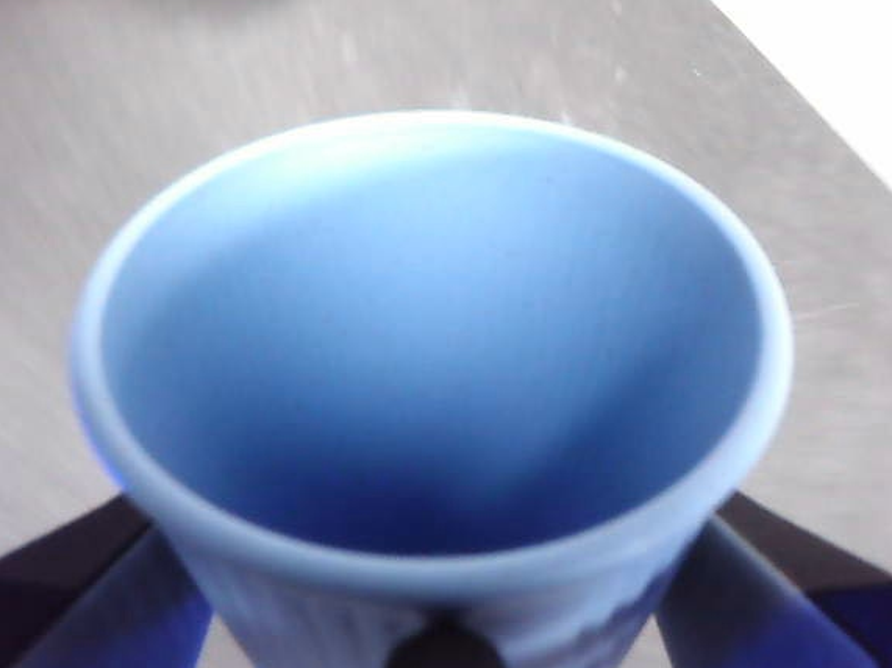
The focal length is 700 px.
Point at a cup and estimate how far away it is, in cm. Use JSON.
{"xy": [427, 369], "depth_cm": 12.9}
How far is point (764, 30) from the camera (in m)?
0.641
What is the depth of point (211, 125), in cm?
33.4
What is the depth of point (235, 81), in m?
0.350
